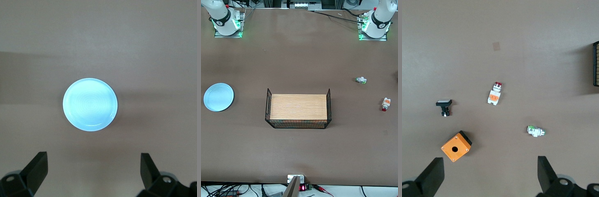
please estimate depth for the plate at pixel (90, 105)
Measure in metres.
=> 0.549 m.
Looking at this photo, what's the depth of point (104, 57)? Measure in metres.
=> 0.524 m.
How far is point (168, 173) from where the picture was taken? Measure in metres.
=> 0.578 m.
